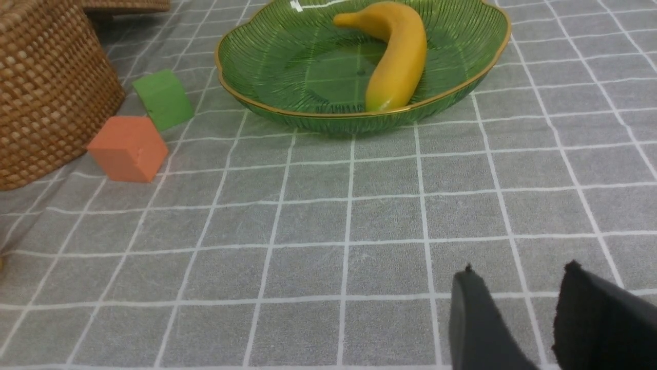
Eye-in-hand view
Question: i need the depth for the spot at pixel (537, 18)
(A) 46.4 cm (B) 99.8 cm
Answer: A

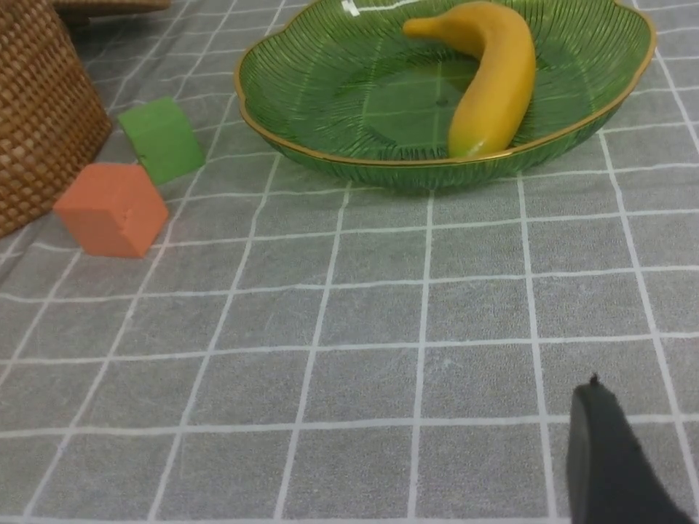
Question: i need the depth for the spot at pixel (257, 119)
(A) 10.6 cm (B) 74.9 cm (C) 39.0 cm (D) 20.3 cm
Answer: C

